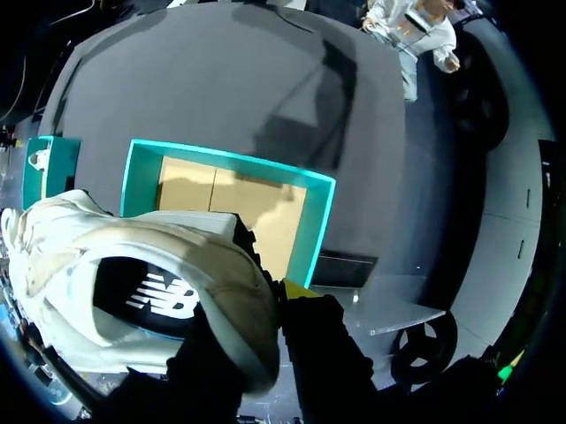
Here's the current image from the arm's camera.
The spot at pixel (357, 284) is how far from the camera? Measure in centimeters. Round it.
The spot at pixel (357, 284) sits about 50cm away.
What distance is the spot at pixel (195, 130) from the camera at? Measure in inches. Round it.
Depth: 15in.
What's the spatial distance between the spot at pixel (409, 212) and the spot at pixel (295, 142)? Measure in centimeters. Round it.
Straight line: 151cm.
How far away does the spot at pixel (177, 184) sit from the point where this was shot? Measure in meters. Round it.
Roughly 0.39m.
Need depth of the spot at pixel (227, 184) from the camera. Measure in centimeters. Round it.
41cm from the camera.
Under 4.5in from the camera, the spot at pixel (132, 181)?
No.
